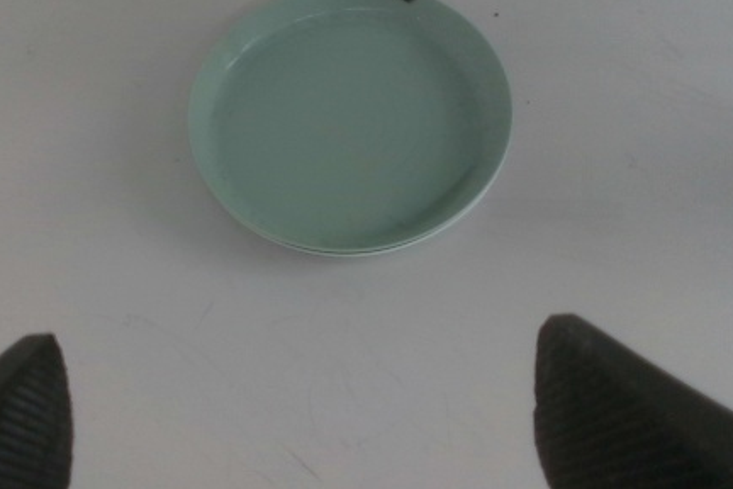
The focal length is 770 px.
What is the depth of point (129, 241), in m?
0.453
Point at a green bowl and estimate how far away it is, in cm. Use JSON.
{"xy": [350, 119], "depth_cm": 47.3}
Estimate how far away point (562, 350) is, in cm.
10.7
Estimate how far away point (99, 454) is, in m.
0.396
